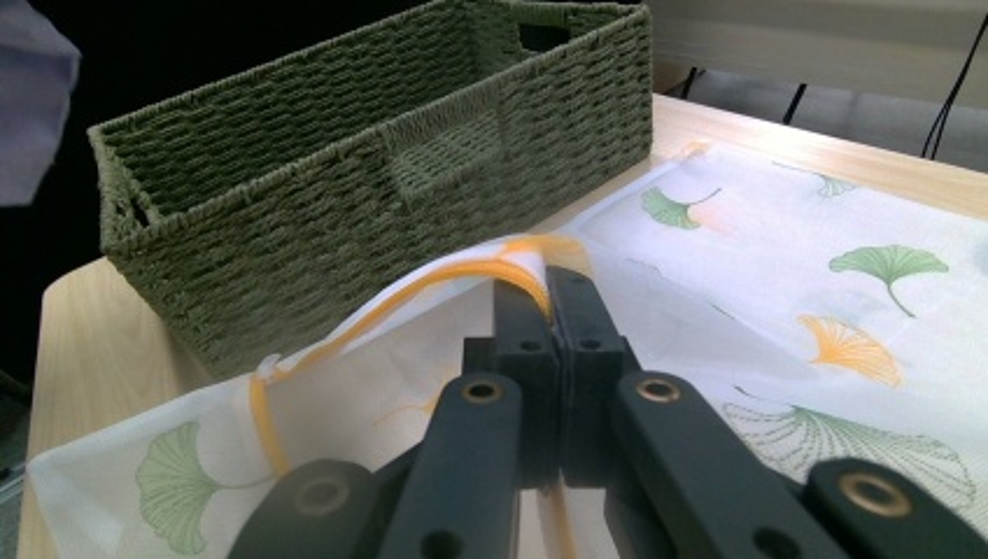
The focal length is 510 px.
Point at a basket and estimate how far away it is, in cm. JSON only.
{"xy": [399, 145], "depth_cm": 30.1}
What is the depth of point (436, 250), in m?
0.350
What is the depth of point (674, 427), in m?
0.063
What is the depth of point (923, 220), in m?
0.317
